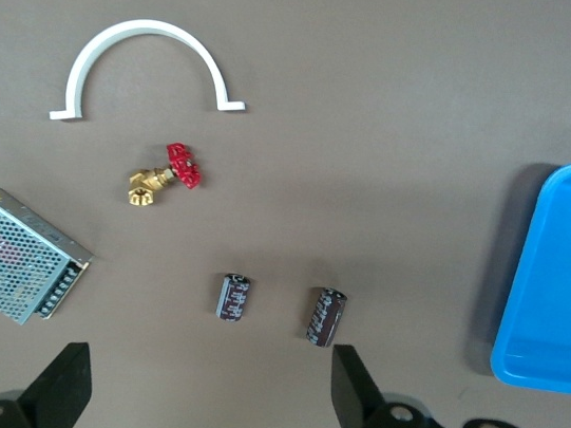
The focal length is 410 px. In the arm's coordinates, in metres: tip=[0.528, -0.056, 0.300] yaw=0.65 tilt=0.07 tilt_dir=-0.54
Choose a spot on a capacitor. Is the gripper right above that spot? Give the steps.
Capacitor: at (328, 312)
Spot straight below the gripper: (220, 226)
Offset right in the image ≈ 0.117 m
Offset up in the image ≈ -0.097 m
Image right, in the arm's axes = (cos(yaw), sin(yaw)) = (cos(0.65), sin(0.65)) = (0.796, 0.605)
Image up, in the arm's axes = (-sin(yaw), cos(yaw)) = (-0.605, 0.796)
Move = offset right × image right + offset up × image up = 0.117 × (0.796, 0.605) + (-0.097) × (-0.605, 0.796) = (0.152, -0.006) m
Target = tip + move = (0.528, -0.056) + (0.152, -0.006) = (0.680, -0.062) m
Length of the move = √(0.152² + (-0.006)²) = 0.152 m
Lined up (within 0.02 m)? 0.152 ≥ 0.02, so no
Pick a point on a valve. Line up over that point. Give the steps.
Valve: at (147, 181)
Spot straight below the gripper: (220, 226)
Offset right in the image ≈ -0.075 m
Offset up in the image ≈ 0.055 m
Image right, in the arm's axes = (cos(yaw), sin(yaw)) = (cos(0.65), sin(0.65)) = (0.796, 0.605)
Image up, in the arm's axes = (-sin(yaw), cos(yaw)) = (-0.605, 0.796)
Move = offset right × image right + offset up × image up = -0.075 × (0.796, 0.605) + 0.055 × (-0.605, 0.796) = (-0.093, -0.002) m
Target = tip + move = (0.528, -0.056) + (-0.093, -0.002) = (0.435, -0.058) m
Length of the move = √((-0.093)² + (-0.002)²) = 0.093 m
Already lined up (within 0.02 m)? 0.093 ≥ 0.02, so no
